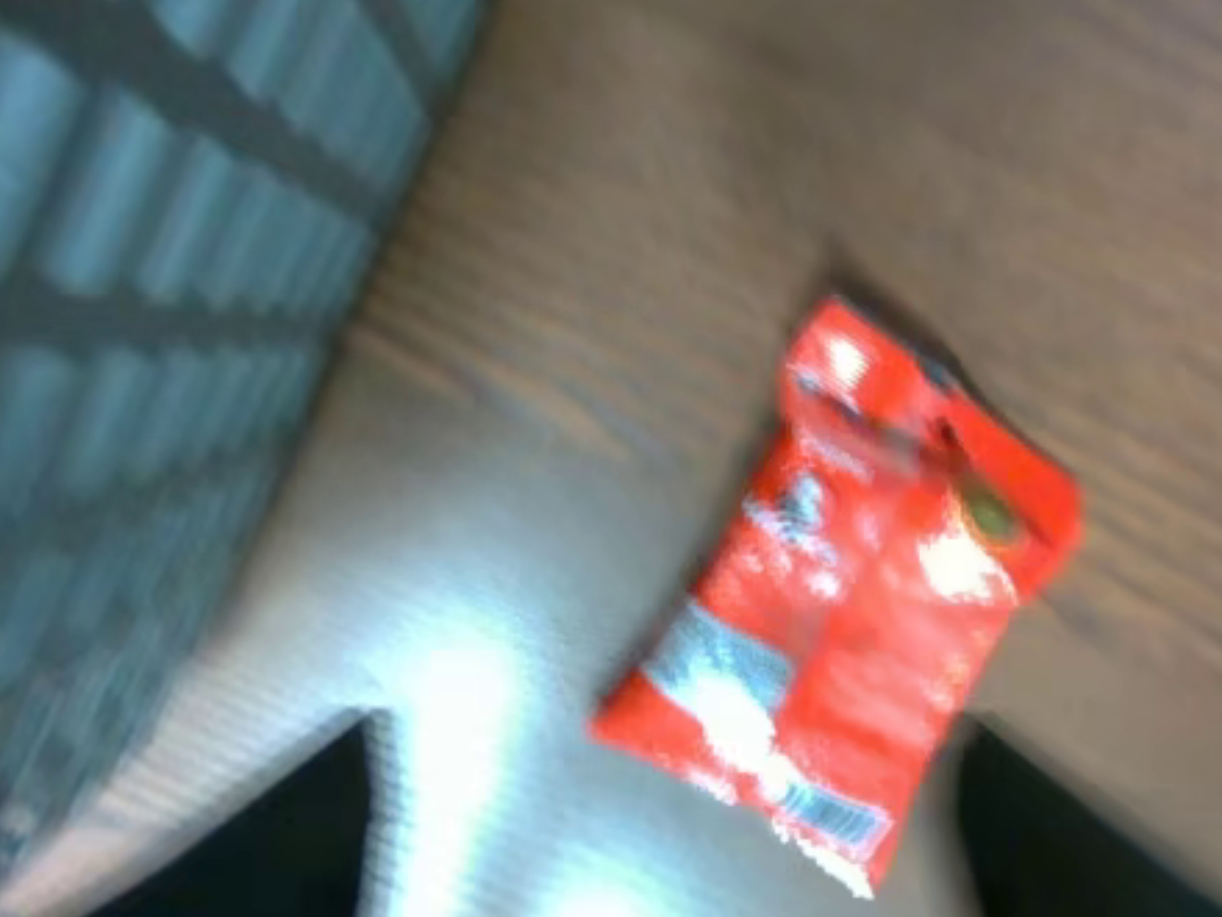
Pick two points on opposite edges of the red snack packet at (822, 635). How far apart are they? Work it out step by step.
True size ≈ 15.6 cm
Edge pixels: (727, 801), (964, 390)
Apparent size = √((964 − 727)² + (801 − 390)²) = 474 px
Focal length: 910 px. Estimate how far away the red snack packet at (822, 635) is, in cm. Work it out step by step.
Depth = focal length × true size ÷ apparent size = 910 × 15.6 ÷ 474 = 29.9 cm
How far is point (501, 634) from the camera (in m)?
0.317
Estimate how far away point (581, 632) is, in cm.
31.7
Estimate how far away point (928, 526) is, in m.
0.280
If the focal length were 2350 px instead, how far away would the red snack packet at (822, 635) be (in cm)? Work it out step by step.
Depth = focal length × true size ÷ apparent size = 2350 × 15.6 ÷ 474 = 77.3 cm
